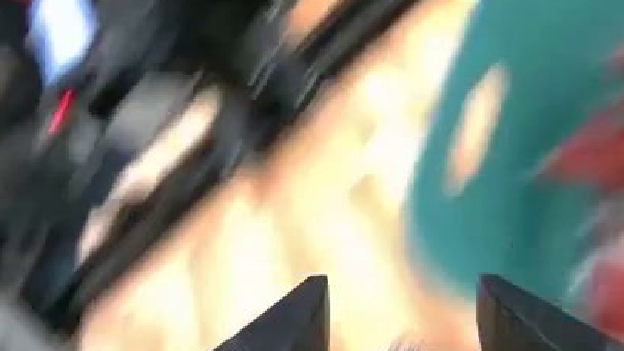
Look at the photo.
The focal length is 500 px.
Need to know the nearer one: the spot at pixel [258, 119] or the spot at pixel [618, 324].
The spot at pixel [618, 324].
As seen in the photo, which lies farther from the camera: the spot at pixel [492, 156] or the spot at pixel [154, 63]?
The spot at pixel [154, 63].
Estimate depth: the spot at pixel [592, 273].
232 millimeters.
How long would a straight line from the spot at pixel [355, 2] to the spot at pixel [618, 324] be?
407 millimeters.
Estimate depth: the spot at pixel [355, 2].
523 millimeters.
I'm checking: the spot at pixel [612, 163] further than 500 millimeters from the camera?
No.
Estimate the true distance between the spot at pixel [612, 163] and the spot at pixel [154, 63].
370 millimeters.
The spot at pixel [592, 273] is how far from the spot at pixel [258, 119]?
363 millimeters.
